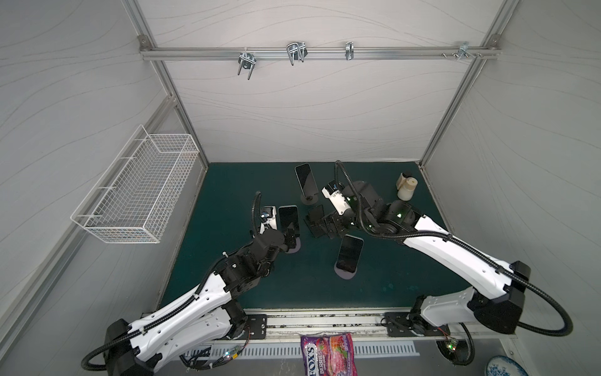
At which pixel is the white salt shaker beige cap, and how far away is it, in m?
(406, 193), 1.063 m
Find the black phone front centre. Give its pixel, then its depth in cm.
(351, 257), 78.6 cm
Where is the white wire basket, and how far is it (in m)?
(134, 198), 0.696 m
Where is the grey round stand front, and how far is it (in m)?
(347, 275), 0.854 m
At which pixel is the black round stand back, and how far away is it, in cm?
(307, 200), 110.1 cm
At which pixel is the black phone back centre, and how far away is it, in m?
(305, 174), 1.039 m
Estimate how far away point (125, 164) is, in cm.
67.4
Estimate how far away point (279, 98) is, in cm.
98.0
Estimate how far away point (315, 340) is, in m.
0.71
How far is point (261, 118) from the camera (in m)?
1.06
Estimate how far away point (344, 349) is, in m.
0.69
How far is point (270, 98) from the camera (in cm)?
97.4
